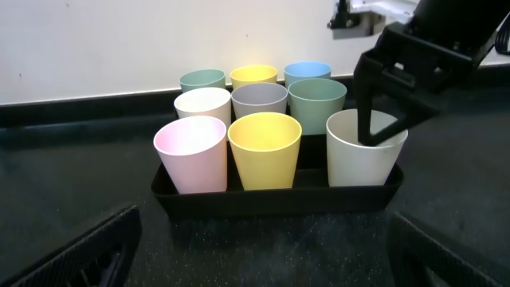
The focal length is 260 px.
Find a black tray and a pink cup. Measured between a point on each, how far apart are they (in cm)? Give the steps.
Black tray: at (311, 198), depth ≈ 26.9 cm
Pink cup: at (190, 139), depth ≈ 29.5 cm
Gap across the image ≈ 14.6 cm
Depth gap = 29.5 - 26.9 = 2.6 cm
Total distance = √(gap across the image² + depth gap²) = √(14.6² + 2.6²) = 14.8 cm
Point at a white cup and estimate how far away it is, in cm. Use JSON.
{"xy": [205, 100], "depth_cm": 36.2}
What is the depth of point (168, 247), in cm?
26.0
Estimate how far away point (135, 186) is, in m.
0.346
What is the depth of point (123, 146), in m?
0.431
